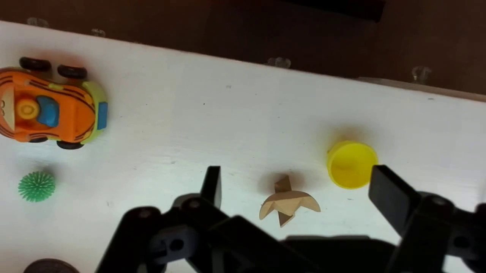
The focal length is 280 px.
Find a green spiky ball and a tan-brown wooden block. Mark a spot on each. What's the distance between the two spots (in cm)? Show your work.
Green spiky ball: pixel (37, 187), depth ≈ 35.1 cm
Tan-brown wooden block: pixel (283, 185), depth ≈ 35.7 cm
Offset across the image ≈ 31.1 cm
Depth offset = 35.7 − 35.1 = 0.6 cm
Straight-line distance = √(offset across the image² + depth offset²) = √(31.1² + 0.6²) = 31.1 cm
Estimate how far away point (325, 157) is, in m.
0.361
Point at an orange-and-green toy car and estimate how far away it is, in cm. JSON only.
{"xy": [64, 110], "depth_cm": 29.4}
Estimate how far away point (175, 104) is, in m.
0.349
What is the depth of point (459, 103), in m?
0.342
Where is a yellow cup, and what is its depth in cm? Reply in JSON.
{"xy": [352, 164], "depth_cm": 34.4}
